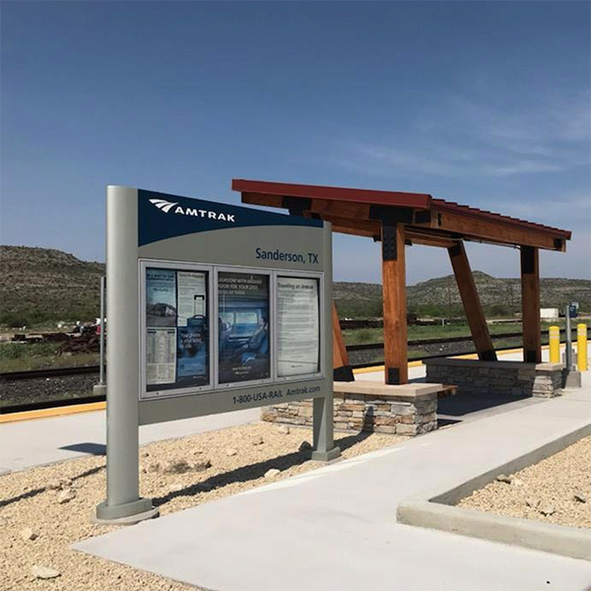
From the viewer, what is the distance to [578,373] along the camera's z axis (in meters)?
14.4

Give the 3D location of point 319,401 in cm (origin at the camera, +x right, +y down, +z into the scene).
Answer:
(28, 124, 828)

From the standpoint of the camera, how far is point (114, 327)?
590 cm

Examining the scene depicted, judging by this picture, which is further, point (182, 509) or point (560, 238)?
point (560, 238)

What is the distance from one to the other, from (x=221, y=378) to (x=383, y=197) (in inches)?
146

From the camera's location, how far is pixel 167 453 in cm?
864

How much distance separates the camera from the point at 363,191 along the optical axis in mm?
9555

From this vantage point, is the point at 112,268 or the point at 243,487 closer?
the point at 112,268

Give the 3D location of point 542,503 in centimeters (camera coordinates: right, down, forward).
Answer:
(215, 181, 614)

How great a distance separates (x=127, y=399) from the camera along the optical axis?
5965mm

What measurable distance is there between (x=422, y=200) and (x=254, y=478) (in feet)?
13.4

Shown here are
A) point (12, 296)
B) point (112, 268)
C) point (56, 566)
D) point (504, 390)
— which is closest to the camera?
point (56, 566)

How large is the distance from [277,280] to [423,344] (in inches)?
969

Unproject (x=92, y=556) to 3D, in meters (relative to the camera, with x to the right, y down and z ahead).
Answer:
(-1.41, 1.81, 4.89)

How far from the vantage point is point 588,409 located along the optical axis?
1139 cm

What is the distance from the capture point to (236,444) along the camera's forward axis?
9211 millimetres

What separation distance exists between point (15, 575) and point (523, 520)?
137 inches

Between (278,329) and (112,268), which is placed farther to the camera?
(278,329)

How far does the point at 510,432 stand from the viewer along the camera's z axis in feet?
30.4

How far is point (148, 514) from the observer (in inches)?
233

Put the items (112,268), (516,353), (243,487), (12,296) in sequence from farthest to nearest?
1. (12,296)
2. (516,353)
3. (243,487)
4. (112,268)

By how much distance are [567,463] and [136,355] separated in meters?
5.01

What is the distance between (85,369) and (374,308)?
2280 inches
